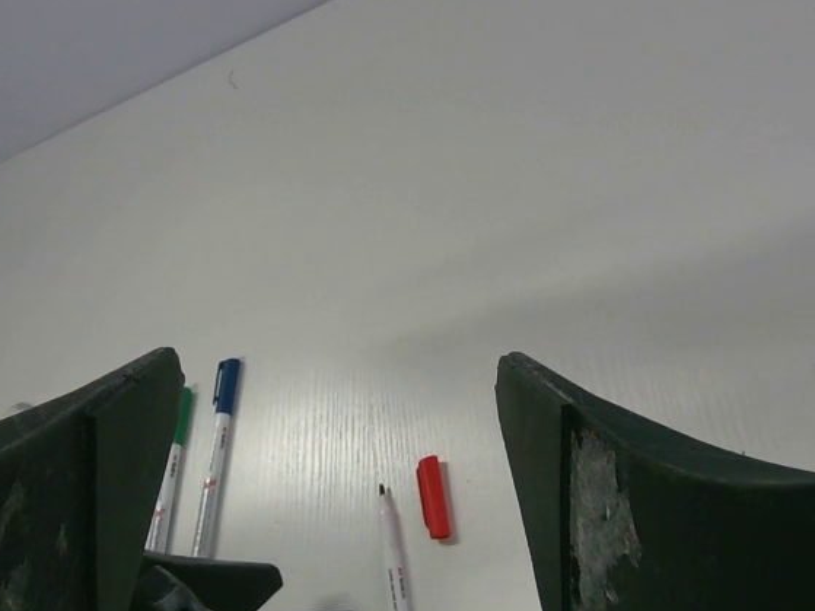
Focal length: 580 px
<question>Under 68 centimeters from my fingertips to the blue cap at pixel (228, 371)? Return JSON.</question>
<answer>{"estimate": true}</answer>
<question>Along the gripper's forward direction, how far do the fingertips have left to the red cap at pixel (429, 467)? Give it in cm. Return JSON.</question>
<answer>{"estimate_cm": 4.3}</answer>
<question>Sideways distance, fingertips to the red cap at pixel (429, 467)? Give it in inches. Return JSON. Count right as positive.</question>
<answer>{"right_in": 1.6}</answer>
